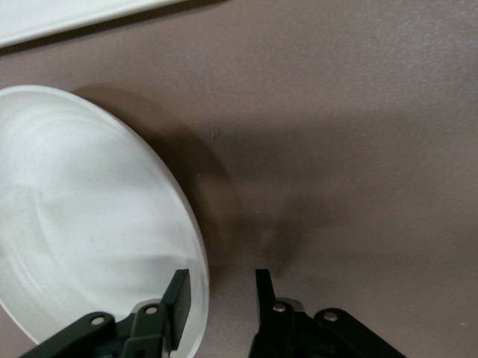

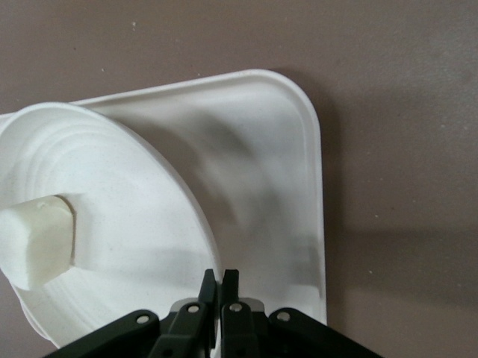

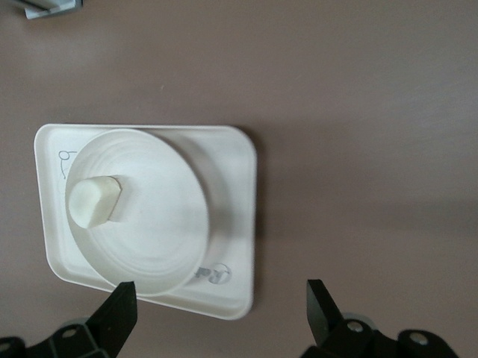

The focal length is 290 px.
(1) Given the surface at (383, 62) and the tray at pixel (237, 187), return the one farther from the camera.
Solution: tray at pixel (237, 187)
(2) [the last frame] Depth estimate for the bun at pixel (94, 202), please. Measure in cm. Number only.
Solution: 33.6
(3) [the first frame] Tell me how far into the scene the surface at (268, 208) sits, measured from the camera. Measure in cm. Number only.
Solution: 14.9
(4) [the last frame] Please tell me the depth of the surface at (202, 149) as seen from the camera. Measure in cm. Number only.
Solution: 31.4
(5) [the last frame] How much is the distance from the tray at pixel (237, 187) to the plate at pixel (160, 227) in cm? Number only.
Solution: 11.3
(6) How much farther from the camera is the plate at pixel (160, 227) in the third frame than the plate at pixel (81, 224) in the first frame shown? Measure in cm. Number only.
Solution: 14.8
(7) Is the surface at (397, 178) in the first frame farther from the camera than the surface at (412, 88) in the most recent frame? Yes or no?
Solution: No.
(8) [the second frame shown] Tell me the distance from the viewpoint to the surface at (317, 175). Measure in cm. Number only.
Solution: 15.5
